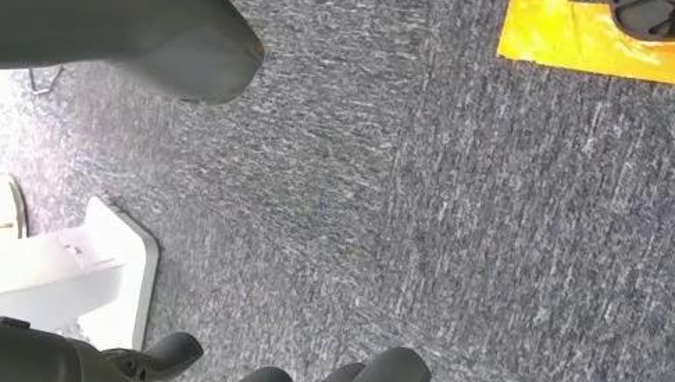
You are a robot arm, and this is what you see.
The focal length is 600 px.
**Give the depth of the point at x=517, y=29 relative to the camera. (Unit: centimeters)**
63.9 centimeters

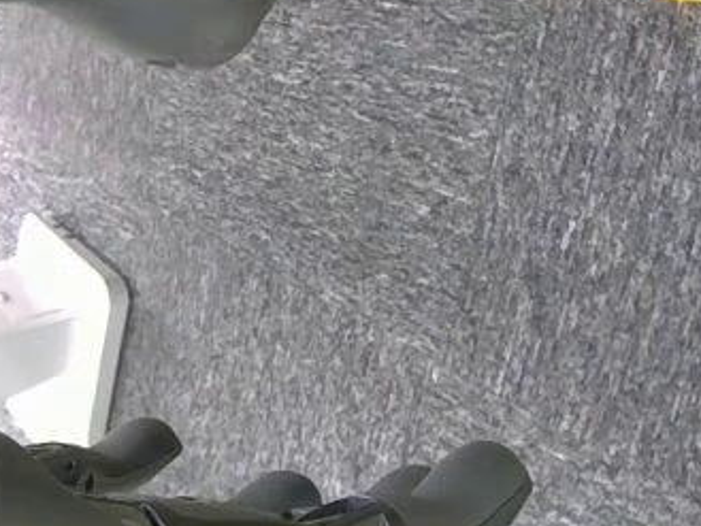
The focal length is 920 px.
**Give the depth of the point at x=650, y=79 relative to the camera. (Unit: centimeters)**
63.3 centimeters

